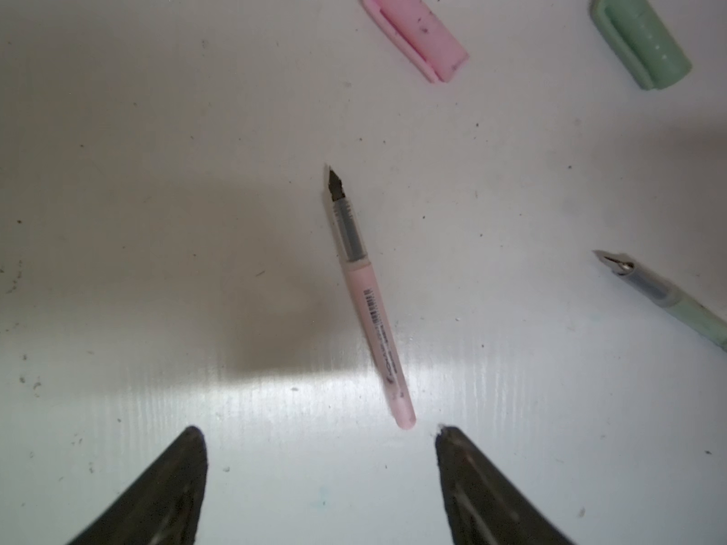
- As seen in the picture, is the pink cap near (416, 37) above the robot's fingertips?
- Yes.
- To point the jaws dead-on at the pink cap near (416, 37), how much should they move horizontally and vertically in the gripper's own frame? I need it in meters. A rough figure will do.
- Right by 0.04 m and up by 0.11 m.
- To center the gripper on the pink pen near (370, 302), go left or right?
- Right.
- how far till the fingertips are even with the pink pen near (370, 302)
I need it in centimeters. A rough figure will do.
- About 6 cm.
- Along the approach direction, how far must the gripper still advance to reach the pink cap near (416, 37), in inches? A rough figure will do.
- About 4 in.
